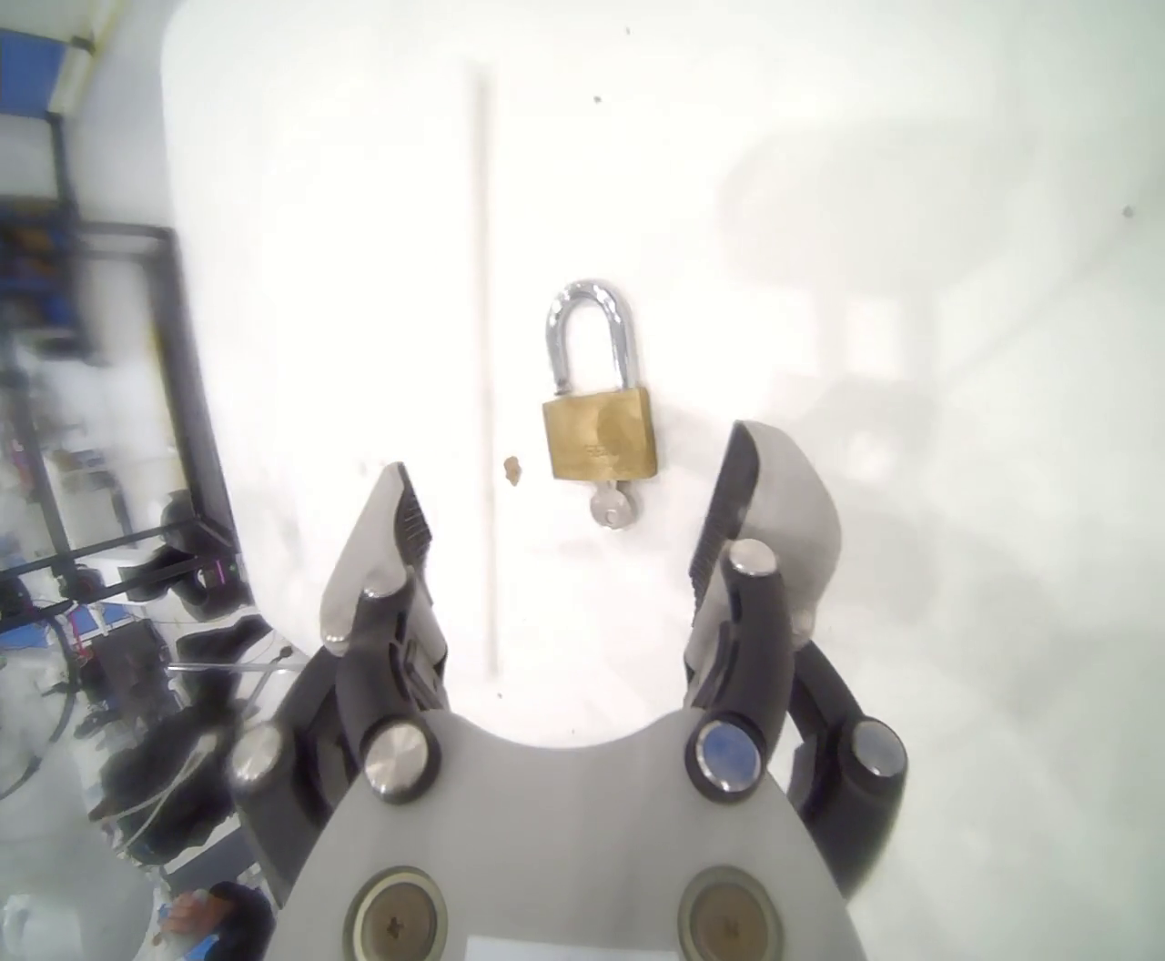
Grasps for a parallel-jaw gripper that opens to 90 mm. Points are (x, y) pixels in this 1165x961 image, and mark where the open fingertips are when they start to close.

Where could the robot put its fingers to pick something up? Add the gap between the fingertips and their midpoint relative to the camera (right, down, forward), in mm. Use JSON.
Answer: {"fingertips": [[526, 414], [694, 475]], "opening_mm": 79, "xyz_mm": [11, -9, 176]}

